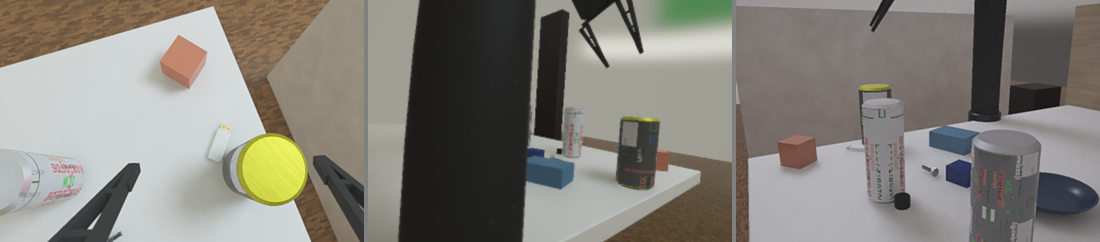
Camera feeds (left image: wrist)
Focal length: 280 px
Find the distance between the can at (266, 170) and the camera. [inches] No need to be exact. Digits only.
10

I want to know the distance between the gripper fingertips and the block. [inches] No need to be exact. Digits only.
9

If the end effector travels 6 inches straight along where it's pointed, does it stop short of the plug?
yes

Should the hand be moved left or right to match up with the can at (266, 170)?
right

